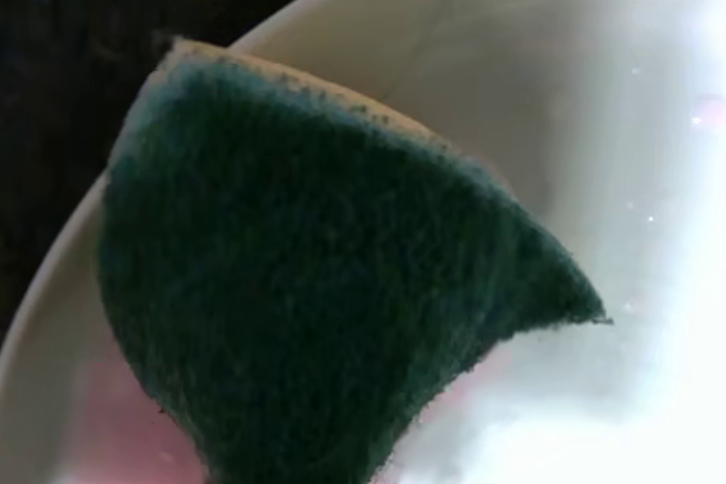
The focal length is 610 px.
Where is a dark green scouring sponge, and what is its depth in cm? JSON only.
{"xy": [330, 262], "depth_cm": 6.6}
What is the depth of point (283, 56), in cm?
8.1
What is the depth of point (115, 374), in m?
0.09
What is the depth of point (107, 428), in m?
0.09
